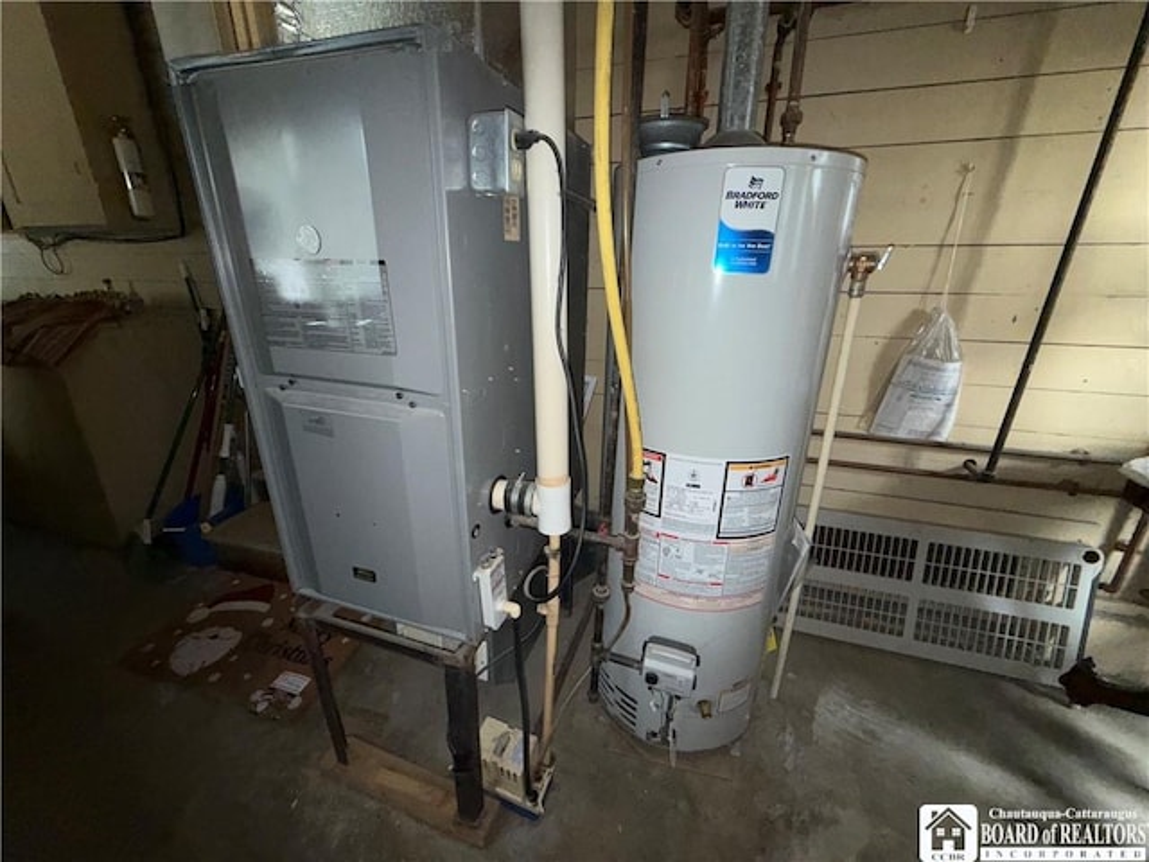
Could you tell me how long the bradford white water heater @ x=724, y=422 is in the real world? Measure in feet. Answer in JSON. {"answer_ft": 4.2}
Tell me how wide the white plastic bag hanging @ x=927, y=367 is. Measure in feet. Answer in JSON. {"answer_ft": 0.6}
Looking at this picture, how long is the white plastic bag hanging @ x=927, y=367? Measure in feet. Answer in JSON. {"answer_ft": 2.6}
what length is the white pvc pipe @ x=817, y=485
Measure in feet. Answer in JSON. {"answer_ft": 3.2}
